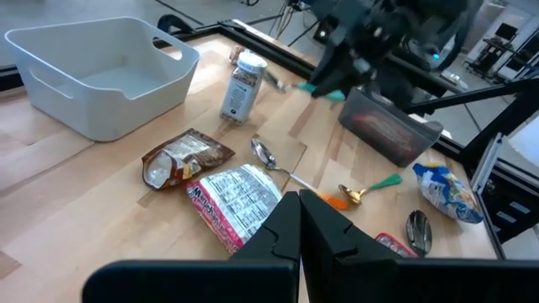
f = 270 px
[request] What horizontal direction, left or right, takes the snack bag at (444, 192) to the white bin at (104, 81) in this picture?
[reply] left
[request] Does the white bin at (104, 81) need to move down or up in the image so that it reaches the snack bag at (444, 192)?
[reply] down
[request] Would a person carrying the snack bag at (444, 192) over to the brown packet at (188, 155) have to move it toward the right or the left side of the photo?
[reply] left
